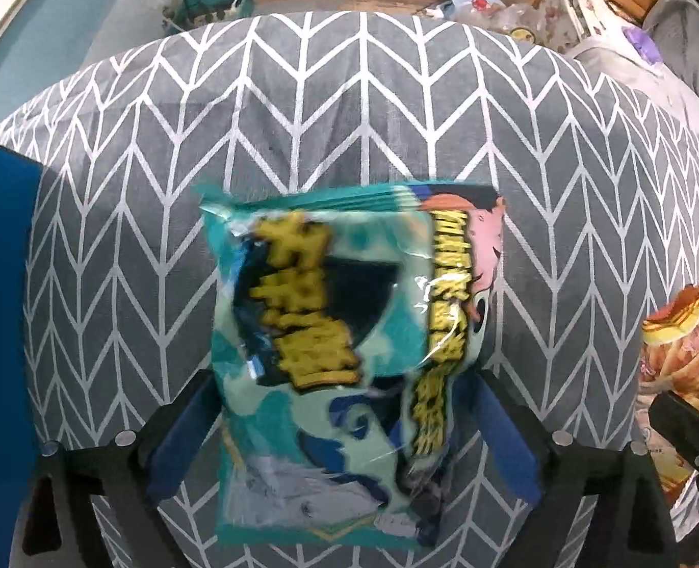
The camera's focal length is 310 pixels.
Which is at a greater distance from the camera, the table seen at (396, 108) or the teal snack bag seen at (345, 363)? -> The table.
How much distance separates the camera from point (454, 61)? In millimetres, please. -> 114 mm.
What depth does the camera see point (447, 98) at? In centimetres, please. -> 11.4 cm.
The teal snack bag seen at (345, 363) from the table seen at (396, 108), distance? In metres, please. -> 0.101 m.
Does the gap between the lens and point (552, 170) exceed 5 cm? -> Yes.
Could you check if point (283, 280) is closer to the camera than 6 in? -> Yes.
